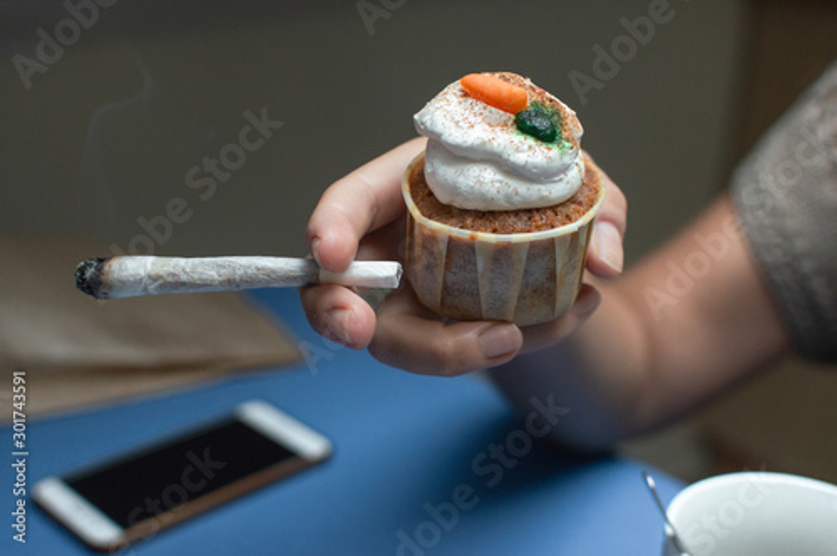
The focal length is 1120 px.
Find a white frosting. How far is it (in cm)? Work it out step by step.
Position in the image: (492, 156)
Endpoints: (415, 128), (578, 188)
Size in the image = √((578 - 415)² + (188 - 128)²) = 174 px
Physical size ≈ 5.7 cm
Depth = focal length · physical size / size in the image = 1120 · 5.7 / 174 = 36.7 cm
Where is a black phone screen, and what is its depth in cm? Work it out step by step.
Position in the image: (178, 471)
Endpoints: (84, 496), (288, 449)
Size in the image = √((288 - 84)² + (496 - 449)²) = 209 px
Physical size ≈ 8.5 cm
Depth = focal length · physical size / size in the image = 1120 · 8.5 / 209 = 45.6 cm
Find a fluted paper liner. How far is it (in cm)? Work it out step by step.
Position in the image: (494, 267)
Endpoints: (405, 257), (581, 275)
Size in the image = √((581 - 405)² + (275 - 257)²) = 177 px
Physical size ≈ 5.9 cm
Depth = focal length · physical size / size in the image = 1120 · 5.9 / 177 = 37.3 cm
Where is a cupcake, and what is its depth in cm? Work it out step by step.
Position in the image: (499, 203)
Endpoints: (499, 72), (499, 317)
Size in the image = 317 - 72 = 245 px
Physical size ≈ 8.1 cm
Depth = focal length · physical size / size in the image = 1120 · 8.1 / 245 = 37.0 cm
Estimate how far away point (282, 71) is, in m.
0.562
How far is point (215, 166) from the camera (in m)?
0.534
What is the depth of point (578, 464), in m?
0.467
